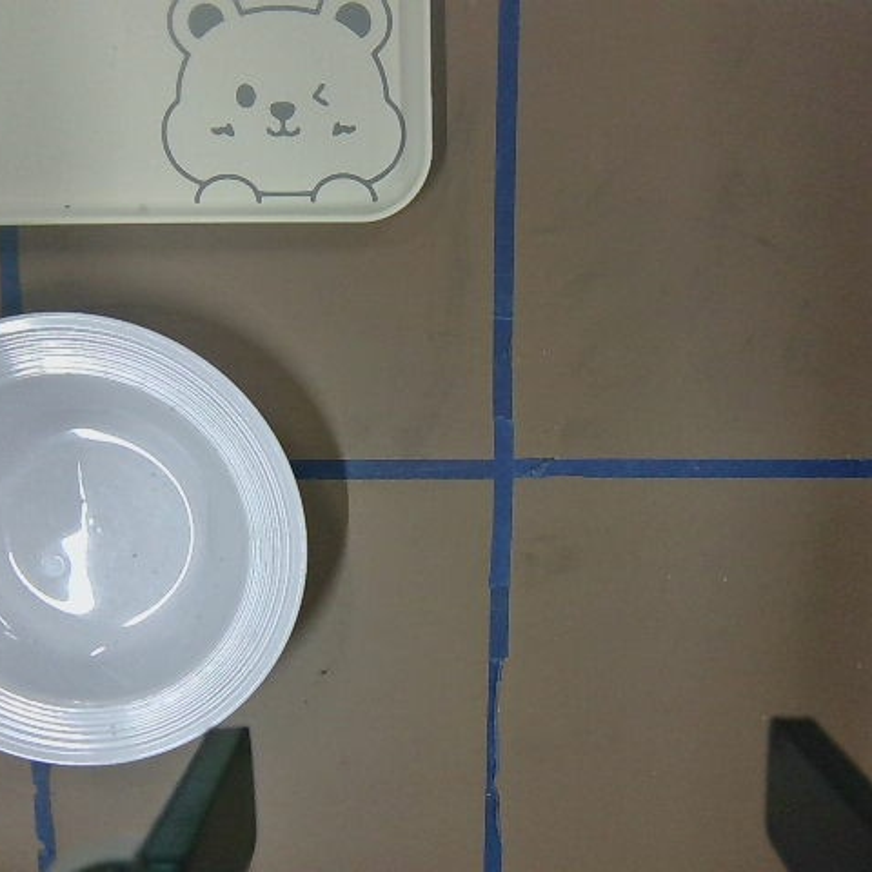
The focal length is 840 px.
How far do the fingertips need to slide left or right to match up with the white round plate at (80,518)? left by 195 mm
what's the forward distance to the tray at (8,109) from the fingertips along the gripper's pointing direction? 261 mm
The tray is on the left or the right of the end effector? left
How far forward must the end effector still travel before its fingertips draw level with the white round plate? 267 mm
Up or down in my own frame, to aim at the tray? up
